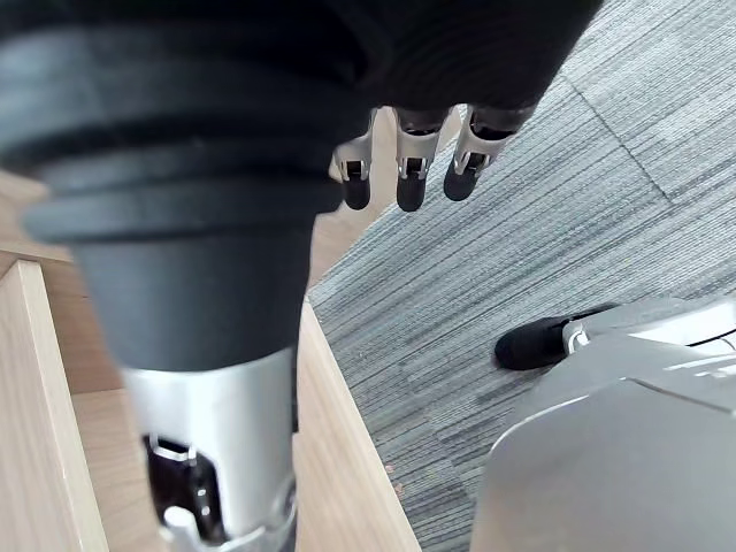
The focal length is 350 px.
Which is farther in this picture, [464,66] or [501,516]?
[501,516]

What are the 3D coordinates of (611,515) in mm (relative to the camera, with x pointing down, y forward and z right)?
(63, 95, 71)

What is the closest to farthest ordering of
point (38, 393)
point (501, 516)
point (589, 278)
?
point (501, 516), point (38, 393), point (589, 278)

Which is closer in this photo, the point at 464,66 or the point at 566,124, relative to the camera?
the point at 464,66

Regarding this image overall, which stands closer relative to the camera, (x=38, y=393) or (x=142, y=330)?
(x=142, y=330)

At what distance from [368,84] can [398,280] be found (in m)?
0.611

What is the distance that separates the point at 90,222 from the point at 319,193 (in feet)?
0.116

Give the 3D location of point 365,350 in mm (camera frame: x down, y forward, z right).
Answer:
(118, 678, 14)

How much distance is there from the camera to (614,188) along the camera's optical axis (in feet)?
1.752

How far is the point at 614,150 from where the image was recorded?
1.768 ft

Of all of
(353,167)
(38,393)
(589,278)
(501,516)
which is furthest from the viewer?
(589,278)

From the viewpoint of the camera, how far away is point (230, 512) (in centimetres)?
6.6

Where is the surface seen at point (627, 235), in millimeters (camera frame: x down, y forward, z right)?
(-84, 521, 408)

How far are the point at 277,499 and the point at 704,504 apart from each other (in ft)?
0.333

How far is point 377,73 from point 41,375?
354mm

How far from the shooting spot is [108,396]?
65.7 cm

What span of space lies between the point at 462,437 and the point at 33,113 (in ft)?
2.117

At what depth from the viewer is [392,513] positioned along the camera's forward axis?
58.3 cm

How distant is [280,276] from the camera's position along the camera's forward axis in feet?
0.204

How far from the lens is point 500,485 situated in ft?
0.467

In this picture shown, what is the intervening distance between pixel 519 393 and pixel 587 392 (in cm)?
43.9

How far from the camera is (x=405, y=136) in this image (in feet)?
0.487

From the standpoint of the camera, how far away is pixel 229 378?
0.201 feet
